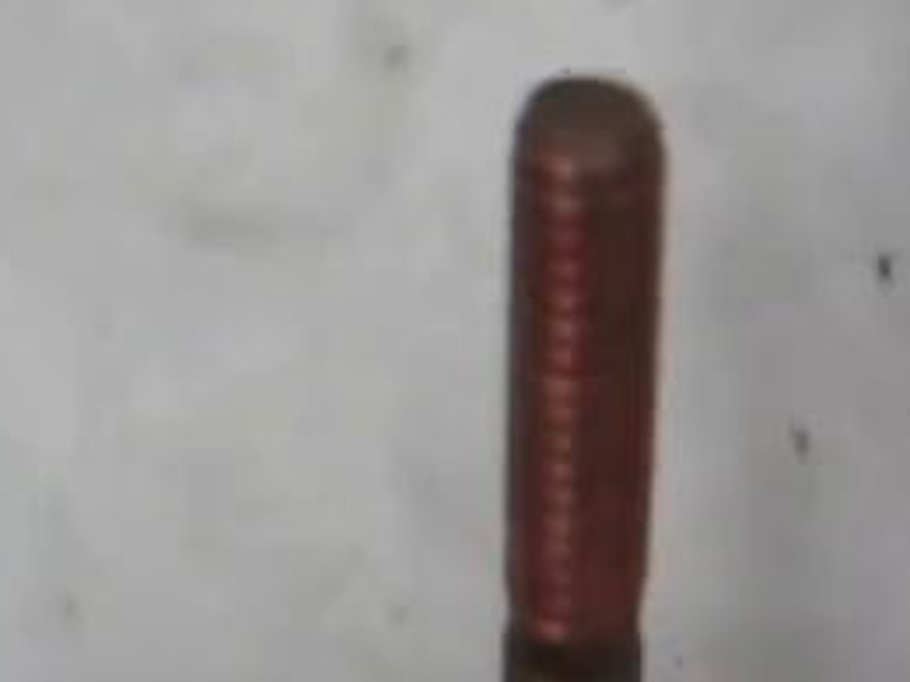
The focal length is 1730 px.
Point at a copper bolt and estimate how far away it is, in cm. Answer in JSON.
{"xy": [589, 141], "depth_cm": 8.8}
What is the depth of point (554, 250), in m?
0.090
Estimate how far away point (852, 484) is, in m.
0.135
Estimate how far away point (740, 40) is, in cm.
12.3
